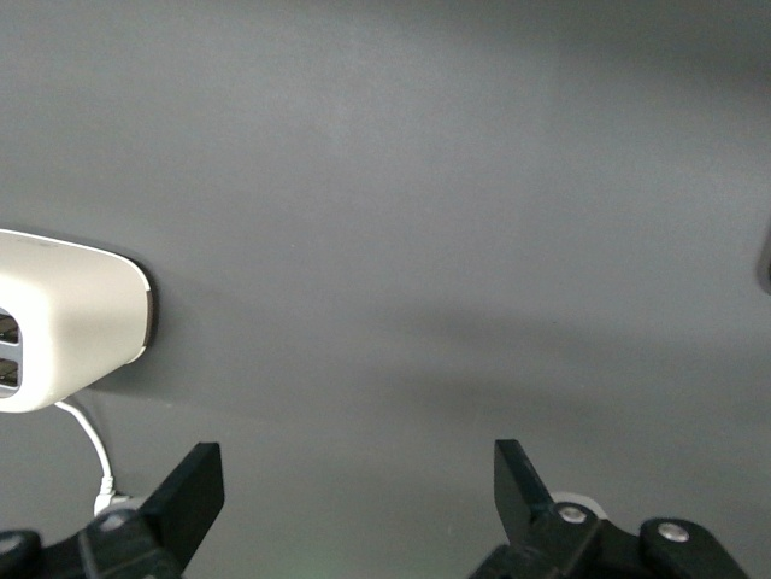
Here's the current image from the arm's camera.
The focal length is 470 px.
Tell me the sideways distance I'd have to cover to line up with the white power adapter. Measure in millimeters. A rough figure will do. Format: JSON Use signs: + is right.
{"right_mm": -279}

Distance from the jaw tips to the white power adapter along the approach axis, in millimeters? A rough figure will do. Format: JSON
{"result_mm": 267}

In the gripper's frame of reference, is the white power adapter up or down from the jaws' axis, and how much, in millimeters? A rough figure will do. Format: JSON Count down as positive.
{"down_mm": -32}

